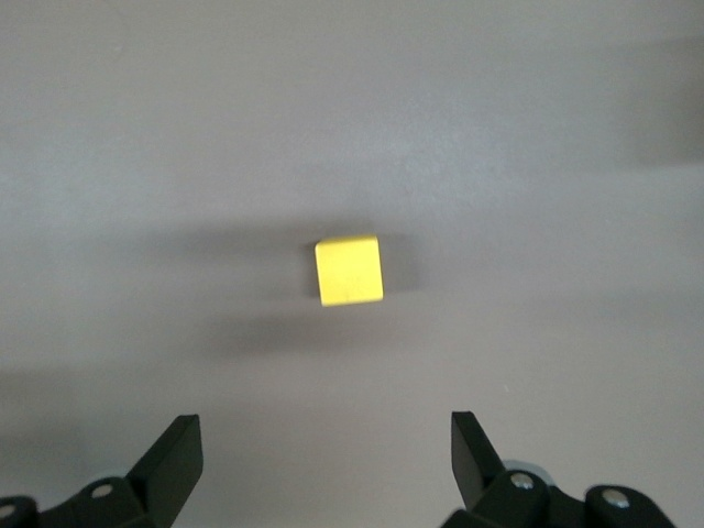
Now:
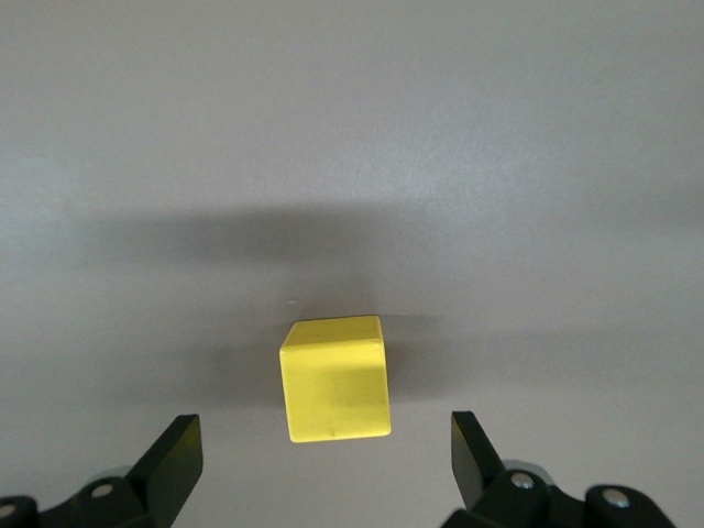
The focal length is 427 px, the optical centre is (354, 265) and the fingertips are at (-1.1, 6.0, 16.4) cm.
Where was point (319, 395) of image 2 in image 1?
[339, 274]
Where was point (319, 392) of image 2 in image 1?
[339, 272]
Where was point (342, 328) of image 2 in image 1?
[352, 238]
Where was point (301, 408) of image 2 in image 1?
[329, 282]
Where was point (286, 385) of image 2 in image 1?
[319, 268]
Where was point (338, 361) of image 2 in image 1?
[350, 252]
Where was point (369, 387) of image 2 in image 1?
[369, 269]
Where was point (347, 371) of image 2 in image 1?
[355, 259]
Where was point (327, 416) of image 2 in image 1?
[344, 286]
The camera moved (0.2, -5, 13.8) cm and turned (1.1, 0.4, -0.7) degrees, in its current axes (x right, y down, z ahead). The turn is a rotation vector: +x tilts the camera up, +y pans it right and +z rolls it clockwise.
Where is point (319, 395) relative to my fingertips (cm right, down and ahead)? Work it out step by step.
Match in image 1: (339, 274)
Lens distortion: small
Without the rotation = (339, 274) rotated by (-1.1, -0.4, 0.7) degrees = (336, 282)
Parallax in y = 282 - 395 = -113 px
Pixels from centre = 282 - 265 = 17 px
Depth = (focal length * move down - pixels from centre * move ahead) / parallax = (427 * (-5) - 17 * 13.8) / (-113) = (-2135 - 234.6) / (-113) = -2369.6 / (-113) = 21.0 cm
Right of the camera = (x - centre x) * depth / focal length = (319 - 354) * 21.0 / 427 = -1.7 cm
Down from the camera = (y - centre y) * depth / focal length = (395 - 265) * 21.0 / 427 = 6.4 cm
From the fingertips = (right, down, depth) - fingertips = (-1.7, 6.4, 21.0) - (-1.1, 6.0, 16.4) = (-0.6, 0.4, 4.6) cm
Between the fingers? no
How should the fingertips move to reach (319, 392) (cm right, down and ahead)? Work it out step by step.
Match in image 1: (339, 272)
Lens distortion: small
Without the rotation = (339, 272) rotated by (-1.1, -0.4, 0.7) degrees = (336, 280)
Parallax in y = 280 - 392 = -112 px
Pixels from centre = 280 - 265 = 15 px
Depth = (focal length * move down - pixels from centre * move ahead) / parallax = (427 * (-5) - 15 * 13.8) / (-112) = (-2135 - 207) / (-112) = -2342 / (-112) = 20.9 cm
Right of the camera = (x - centre x) * depth / focal length = (319 - 354) * 20.9 / 427 = -1.7 cm
Down from the camera = (y - centre y) * depth / focal length = (392 - 265) * 20.9 / 427 = 6.2 cm
From the fingertips = (right, down, depth) - fingertips = (-1.7, 6.2, 20.9) - (-1.1, 6.0, 16.4) = (-0.6, 0.2, 4.5) cm
Between the fingers? no
